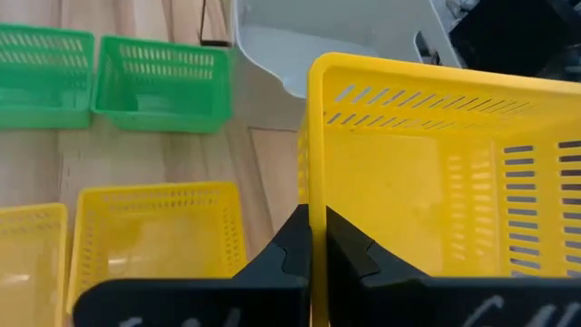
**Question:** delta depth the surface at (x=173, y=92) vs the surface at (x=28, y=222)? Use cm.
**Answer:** 14.3

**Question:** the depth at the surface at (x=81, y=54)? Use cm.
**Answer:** 36.7

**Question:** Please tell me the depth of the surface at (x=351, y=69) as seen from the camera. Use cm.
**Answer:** 10.8

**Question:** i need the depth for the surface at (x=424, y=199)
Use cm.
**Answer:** 18.1

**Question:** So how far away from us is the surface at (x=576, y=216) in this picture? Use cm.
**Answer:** 15.7

